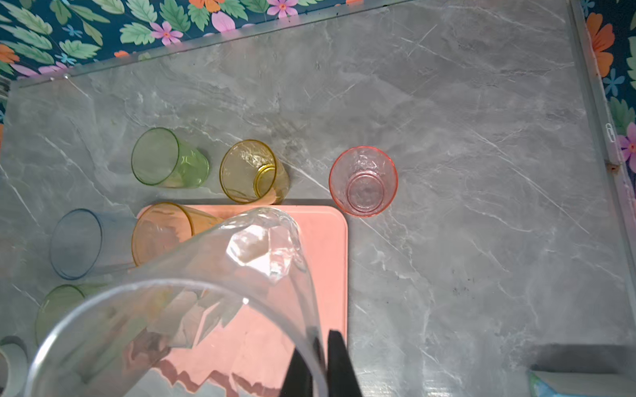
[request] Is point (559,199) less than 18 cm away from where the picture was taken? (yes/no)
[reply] No.
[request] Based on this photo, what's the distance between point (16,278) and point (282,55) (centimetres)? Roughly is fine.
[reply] Looks like 66 cm.
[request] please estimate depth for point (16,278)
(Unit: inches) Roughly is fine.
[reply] Close to 21 in.
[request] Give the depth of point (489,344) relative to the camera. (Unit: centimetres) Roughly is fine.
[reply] I'd estimate 35 cm.
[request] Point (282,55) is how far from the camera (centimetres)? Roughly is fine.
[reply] Point (282,55) sits about 48 cm away.
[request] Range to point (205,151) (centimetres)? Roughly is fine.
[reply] I'd say 49 cm.
